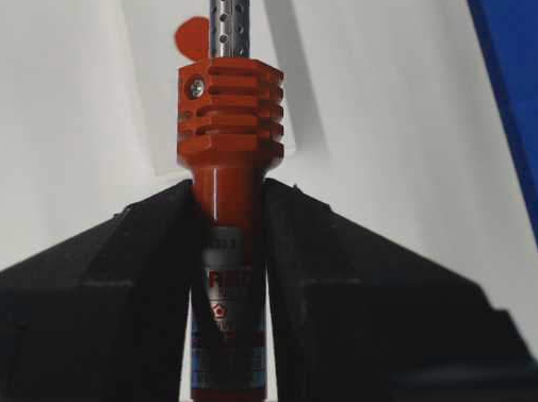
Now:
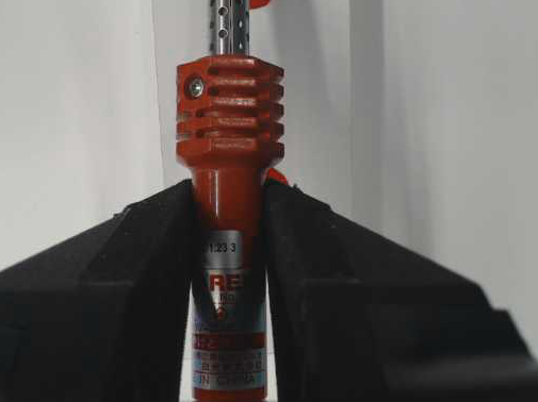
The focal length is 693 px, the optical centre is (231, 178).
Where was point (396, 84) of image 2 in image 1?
out of view
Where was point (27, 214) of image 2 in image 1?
[38, 101]
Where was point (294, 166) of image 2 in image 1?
hidden
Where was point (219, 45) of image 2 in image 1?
moved
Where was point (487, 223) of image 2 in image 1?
[389, 57]
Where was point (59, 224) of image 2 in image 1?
[62, 105]
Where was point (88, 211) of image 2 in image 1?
[84, 91]
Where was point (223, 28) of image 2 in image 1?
moved
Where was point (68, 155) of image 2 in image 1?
[65, 53]
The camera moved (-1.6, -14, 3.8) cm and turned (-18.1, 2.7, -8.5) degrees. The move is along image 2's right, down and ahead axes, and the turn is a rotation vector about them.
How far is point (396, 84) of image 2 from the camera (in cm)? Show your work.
In image 1: out of view, so can't triangulate
Depth ~ 21.0 cm
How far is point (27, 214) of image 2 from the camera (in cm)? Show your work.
In image 1: (38, 101)
Lens distortion: small
Corrected for the turn = (38, 101) rotated by (18.1, -2.7, 8.5) degrees = (14, -174)
Parallax in y = -174 - 214 = -388 px
Pixels from centre = -174 - 178 = -352 px
Depth = (focal length * move down - pixels from centre * move ahead) / parallax = (693 * (-14) - (-352) * 3.8) / (-388) = (-9702 - (-1337.6)) / (-388) = -8364.4 / (-388) = 21.6 cm
